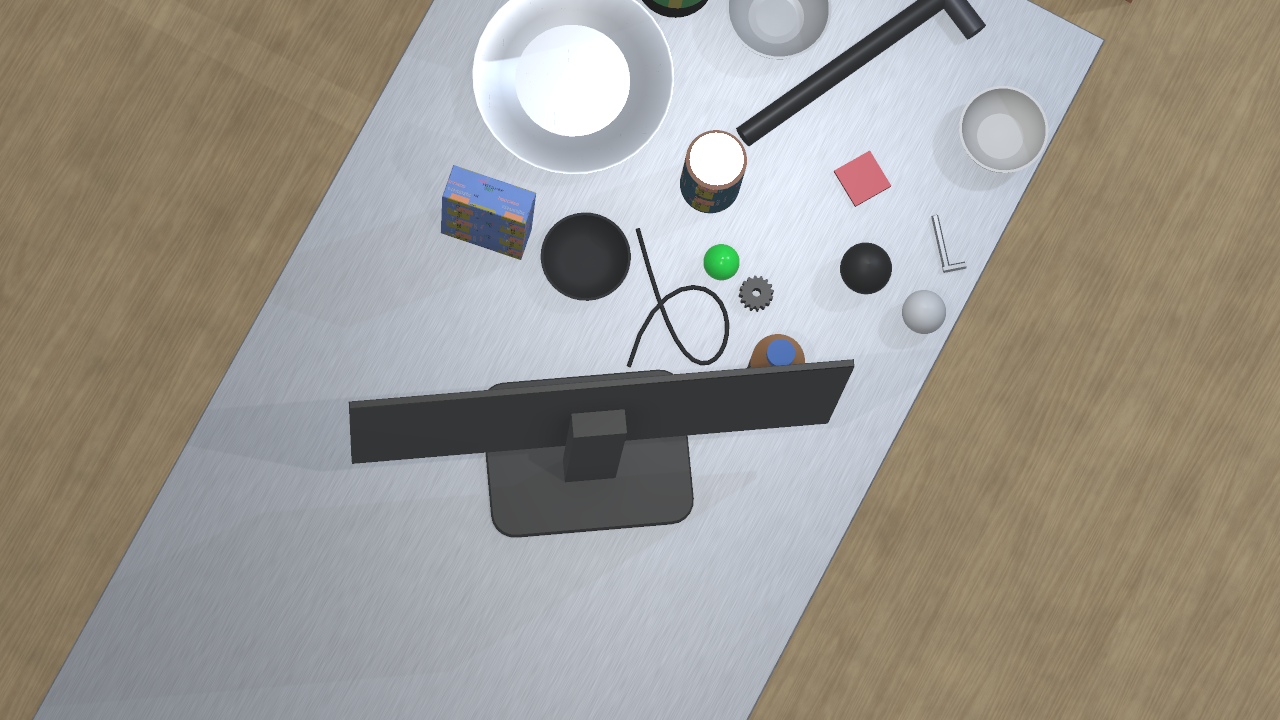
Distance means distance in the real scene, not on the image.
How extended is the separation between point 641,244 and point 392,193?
278 mm

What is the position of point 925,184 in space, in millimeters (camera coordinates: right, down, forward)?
(314, -193, 5481)

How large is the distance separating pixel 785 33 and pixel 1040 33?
0.284 metres

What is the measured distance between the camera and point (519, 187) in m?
5.275

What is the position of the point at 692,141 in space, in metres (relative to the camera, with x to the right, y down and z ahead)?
(0.056, -0.235, 5.356)

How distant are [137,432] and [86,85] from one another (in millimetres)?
444

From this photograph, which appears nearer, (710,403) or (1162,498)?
(710,403)

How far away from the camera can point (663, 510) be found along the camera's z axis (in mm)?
5386

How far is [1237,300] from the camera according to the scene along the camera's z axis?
6.212 metres

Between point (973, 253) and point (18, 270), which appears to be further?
point (18, 270)

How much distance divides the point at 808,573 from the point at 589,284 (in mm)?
396

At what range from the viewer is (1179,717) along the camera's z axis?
6106 millimetres

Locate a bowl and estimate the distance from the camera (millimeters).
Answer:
(585, 256), 5443 millimeters

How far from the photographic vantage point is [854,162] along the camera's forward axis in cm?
547.6

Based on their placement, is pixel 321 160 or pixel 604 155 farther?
pixel 321 160

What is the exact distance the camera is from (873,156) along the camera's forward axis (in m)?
5.478

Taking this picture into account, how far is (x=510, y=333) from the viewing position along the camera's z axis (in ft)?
17.802

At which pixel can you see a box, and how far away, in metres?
(487, 212), 5.272 metres

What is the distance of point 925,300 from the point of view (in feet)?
17.741
